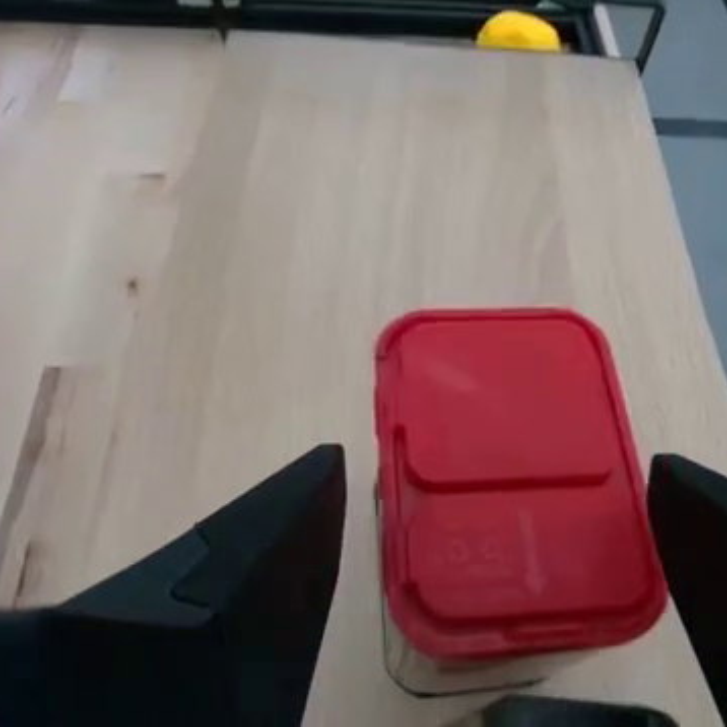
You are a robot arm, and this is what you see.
[request] Is the red square tin's width bigger than 2 centimetres?
[reply] Yes.
[request] the depth at the red square tin? Reply in plain English.
[reply] Around 11.3 centimetres.
